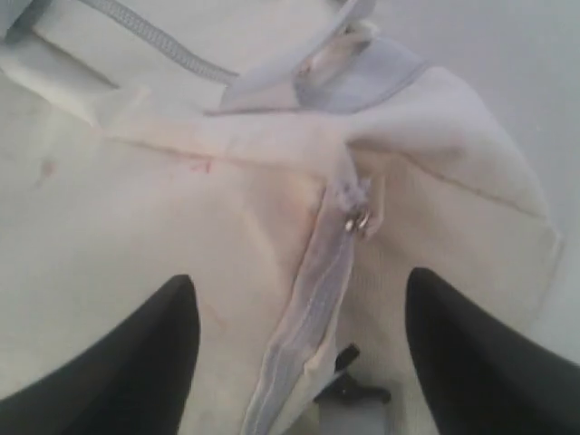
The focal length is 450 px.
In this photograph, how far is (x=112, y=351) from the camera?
0.272ft

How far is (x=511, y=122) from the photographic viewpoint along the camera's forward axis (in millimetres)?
262

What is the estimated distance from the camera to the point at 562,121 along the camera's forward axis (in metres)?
0.26

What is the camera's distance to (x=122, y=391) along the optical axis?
7.4 cm

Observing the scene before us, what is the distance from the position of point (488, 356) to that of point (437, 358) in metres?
0.02

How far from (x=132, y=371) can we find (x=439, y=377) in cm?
6.4

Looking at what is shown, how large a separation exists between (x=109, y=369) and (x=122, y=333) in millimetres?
14

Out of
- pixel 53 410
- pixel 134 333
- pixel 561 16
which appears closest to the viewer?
pixel 53 410

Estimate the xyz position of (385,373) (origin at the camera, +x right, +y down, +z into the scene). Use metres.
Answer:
(0.055, 0.100, 0.254)

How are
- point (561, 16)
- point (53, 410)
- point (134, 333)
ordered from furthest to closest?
point (561, 16) → point (134, 333) → point (53, 410)

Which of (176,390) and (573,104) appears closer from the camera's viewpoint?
(176,390)

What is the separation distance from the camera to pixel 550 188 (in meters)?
0.26

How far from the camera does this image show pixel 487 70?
26.5 centimetres

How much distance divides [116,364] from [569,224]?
260mm

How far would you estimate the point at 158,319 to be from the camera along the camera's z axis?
9.4 cm

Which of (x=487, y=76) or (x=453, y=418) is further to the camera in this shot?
(x=487, y=76)

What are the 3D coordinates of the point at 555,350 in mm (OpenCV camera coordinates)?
(154, 89, 261)

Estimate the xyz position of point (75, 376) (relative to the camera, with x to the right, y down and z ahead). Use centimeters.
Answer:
(-3.5, 3.0, 7.5)

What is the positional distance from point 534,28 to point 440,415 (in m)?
0.24

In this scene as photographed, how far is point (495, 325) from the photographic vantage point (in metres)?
0.09

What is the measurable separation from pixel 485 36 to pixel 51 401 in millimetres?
278

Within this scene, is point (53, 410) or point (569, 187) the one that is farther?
point (569, 187)

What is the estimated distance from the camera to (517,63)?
10.24 inches
